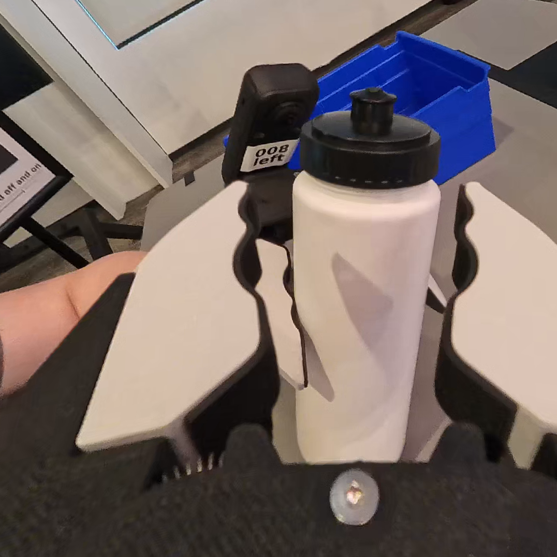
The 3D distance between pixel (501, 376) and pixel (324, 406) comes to 175 mm.
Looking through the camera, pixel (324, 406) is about 234 mm away.
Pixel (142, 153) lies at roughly 2645 mm from the camera.
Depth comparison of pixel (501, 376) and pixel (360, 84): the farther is pixel (360, 84).
